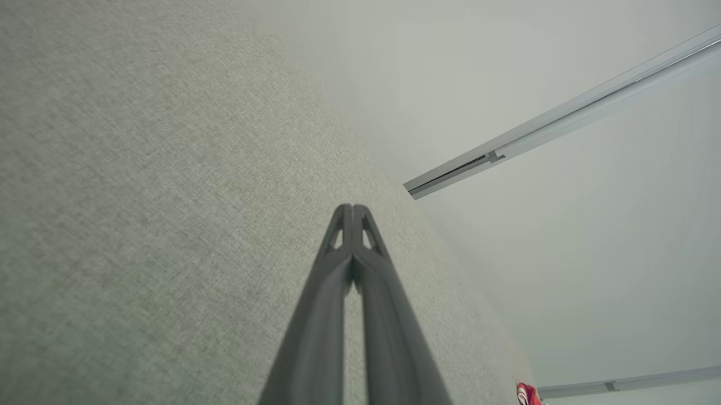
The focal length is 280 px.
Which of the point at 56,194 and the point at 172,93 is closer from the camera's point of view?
the point at 56,194

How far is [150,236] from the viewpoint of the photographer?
12.7 centimetres

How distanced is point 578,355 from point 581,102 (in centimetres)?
89.1

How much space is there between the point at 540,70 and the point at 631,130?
255mm

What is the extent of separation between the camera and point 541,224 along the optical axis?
753 mm

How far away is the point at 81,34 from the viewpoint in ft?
0.457

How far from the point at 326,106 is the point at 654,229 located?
0.878m

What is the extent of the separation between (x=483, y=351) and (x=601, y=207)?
0.576 meters

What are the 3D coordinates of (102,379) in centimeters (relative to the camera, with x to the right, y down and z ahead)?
(-9.6, 7.1, 9.5)

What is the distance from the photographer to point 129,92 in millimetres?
147

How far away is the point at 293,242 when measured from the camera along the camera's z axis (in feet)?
0.628

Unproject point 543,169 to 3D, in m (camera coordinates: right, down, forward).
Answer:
(0.455, -0.054, 0.678)

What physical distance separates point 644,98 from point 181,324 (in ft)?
2.766

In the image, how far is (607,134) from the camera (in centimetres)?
60.3

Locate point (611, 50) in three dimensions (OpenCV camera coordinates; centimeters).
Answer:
(49.4, -27.6, 52.0)

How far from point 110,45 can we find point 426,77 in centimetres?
58.0

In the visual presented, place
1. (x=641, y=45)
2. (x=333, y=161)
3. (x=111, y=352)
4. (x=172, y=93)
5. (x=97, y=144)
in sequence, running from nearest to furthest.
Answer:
(x=111, y=352) → (x=97, y=144) → (x=172, y=93) → (x=333, y=161) → (x=641, y=45)

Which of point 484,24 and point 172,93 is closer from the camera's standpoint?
point 172,93

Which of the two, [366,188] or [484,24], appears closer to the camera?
[366,188]

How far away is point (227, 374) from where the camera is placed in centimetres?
12.7

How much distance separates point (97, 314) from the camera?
0.333 feet

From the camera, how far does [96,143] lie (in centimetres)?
12.5

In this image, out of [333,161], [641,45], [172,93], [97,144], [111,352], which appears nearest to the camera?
[111,352]
